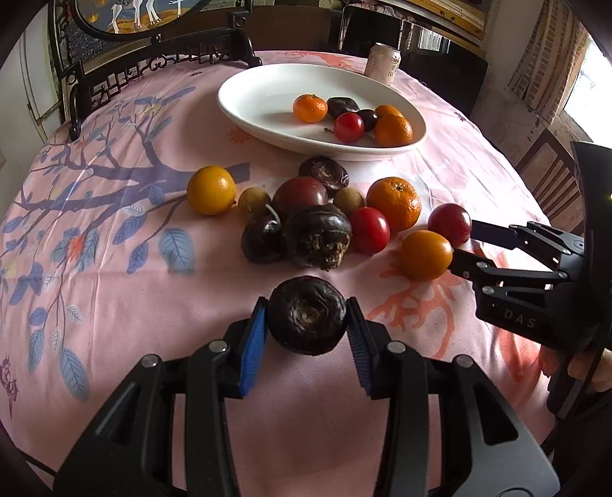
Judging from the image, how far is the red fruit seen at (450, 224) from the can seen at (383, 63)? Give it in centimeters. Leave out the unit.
39
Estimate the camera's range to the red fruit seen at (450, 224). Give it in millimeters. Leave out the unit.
158
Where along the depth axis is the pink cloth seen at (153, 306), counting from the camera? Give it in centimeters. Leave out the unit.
12
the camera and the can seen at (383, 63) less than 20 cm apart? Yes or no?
No
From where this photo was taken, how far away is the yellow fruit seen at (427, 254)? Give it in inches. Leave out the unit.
5
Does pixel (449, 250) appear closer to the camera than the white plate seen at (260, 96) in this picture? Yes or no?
Yes
